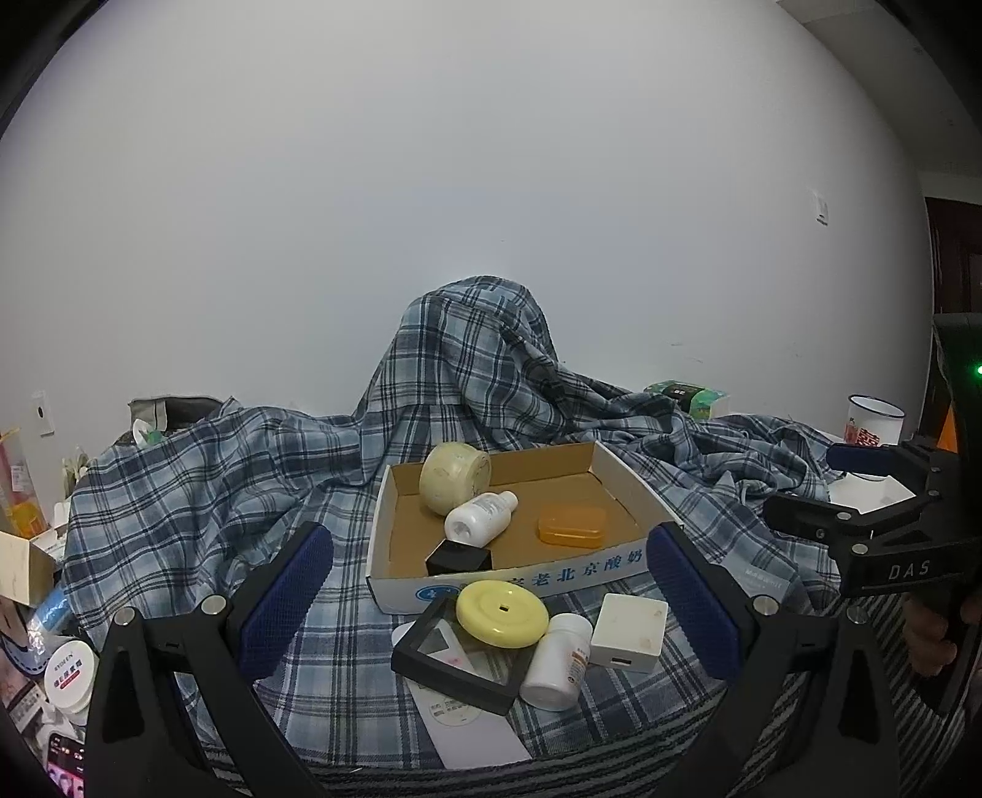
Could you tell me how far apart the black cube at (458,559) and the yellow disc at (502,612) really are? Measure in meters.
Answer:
about 0.066 m
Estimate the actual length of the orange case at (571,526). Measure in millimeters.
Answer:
about 59 mm
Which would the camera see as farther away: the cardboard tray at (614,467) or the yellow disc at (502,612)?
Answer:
the cardboard tray
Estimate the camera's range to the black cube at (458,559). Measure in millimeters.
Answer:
about 262 mm
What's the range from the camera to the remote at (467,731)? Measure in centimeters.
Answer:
about 14.2 cm
